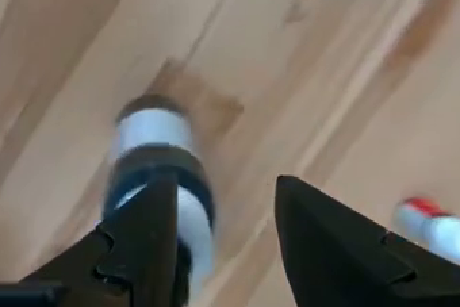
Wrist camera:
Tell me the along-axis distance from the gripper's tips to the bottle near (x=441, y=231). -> 3.1 inches
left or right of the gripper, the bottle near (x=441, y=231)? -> Right
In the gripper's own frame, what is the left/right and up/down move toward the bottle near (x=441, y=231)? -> Right 4.2 inches / down 2.5 inches
